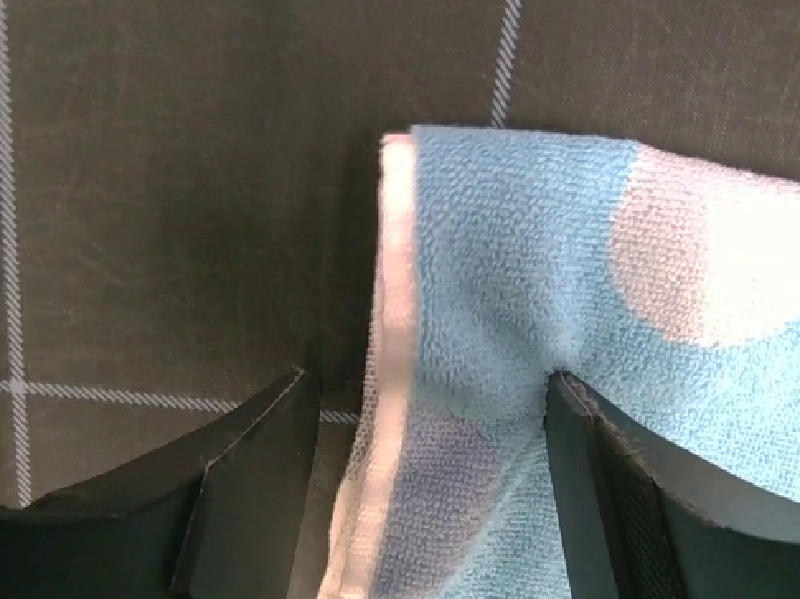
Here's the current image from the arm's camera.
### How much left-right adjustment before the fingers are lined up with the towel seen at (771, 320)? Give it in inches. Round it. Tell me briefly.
Probably 3 inches to the right.

